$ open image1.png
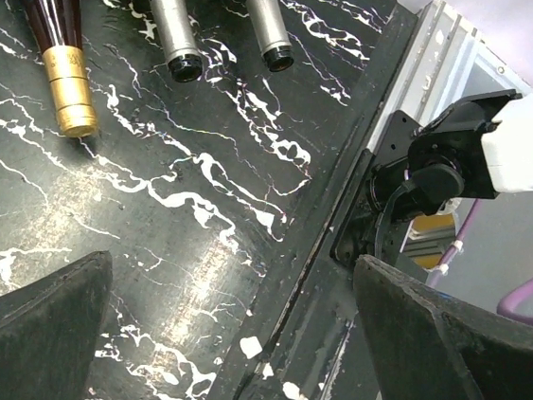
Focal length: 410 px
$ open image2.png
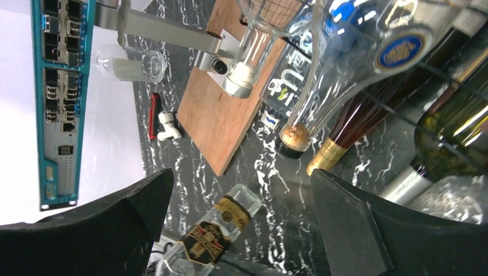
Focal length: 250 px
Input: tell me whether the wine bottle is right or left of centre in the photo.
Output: right
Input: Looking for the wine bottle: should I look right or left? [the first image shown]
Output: left
